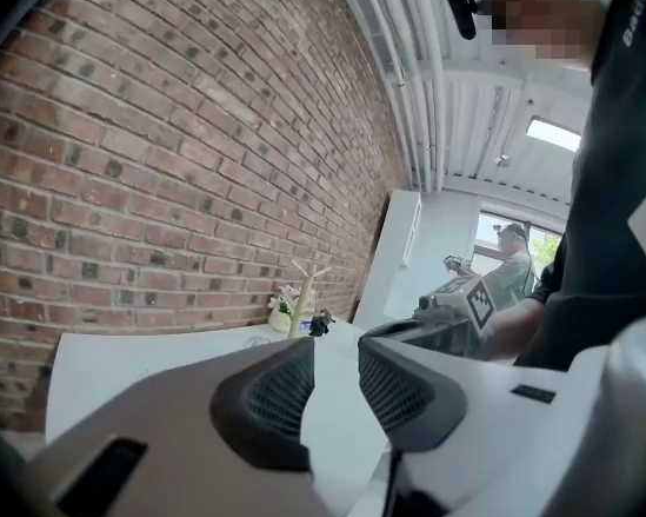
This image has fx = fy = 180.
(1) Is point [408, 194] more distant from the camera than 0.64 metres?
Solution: yes
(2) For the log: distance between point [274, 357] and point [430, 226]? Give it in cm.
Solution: approximately 294.6 centimetres
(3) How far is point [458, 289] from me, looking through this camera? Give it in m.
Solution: approximately 0.203 metres
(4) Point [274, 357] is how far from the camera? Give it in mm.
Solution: approximately 89 millimetres
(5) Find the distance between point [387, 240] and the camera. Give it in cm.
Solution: approximately 156.0 centimetres
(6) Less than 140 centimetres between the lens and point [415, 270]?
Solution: no
